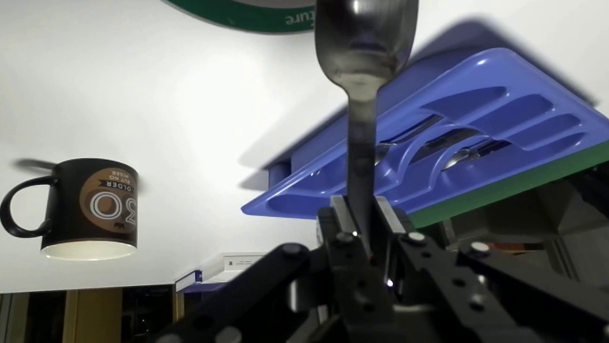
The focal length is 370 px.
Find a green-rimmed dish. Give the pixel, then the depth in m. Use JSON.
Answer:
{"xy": [243, 17], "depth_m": 0.166}

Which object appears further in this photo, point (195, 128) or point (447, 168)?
point (447, 168)

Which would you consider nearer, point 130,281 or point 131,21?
point 131,21

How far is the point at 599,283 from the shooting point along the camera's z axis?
7.531 feet

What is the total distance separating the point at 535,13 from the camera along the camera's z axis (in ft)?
0.923

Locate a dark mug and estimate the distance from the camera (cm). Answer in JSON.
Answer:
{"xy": [91, 201], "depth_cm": 35.8}

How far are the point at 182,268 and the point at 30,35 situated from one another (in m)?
0.868

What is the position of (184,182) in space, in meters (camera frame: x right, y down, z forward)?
(-0.154, 0.015, 0.469)

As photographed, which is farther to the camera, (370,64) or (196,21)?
(196,21)

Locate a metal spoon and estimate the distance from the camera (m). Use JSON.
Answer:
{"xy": [363, 93], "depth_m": 0.153}

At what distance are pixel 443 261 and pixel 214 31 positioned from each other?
8.19 inches

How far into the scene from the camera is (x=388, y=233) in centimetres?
13.5

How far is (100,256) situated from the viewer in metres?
0.405

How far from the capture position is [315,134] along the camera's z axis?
0.400 metres

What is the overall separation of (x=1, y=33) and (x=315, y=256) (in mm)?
242

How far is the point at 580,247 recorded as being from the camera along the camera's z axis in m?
2.337

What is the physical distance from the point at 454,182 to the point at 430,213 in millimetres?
230

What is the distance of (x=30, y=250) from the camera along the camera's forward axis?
2.096 ft

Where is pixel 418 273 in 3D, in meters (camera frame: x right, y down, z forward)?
(0.033, 0.029, 0.108)

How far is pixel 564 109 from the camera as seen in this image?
1.078 ft

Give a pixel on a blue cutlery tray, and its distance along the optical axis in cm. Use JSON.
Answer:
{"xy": [491, 68], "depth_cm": 25.6}
